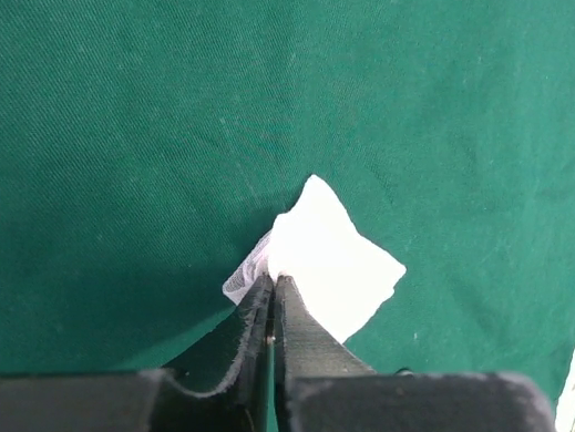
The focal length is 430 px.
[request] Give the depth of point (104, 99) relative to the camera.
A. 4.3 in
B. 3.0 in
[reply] A
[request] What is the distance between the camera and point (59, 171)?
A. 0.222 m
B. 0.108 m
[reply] B
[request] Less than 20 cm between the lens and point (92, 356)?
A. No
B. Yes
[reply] B
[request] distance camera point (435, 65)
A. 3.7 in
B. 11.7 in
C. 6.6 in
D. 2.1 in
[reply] C
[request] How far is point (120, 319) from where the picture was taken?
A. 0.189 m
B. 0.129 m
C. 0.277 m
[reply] B
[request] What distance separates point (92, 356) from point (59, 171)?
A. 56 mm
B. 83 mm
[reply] A
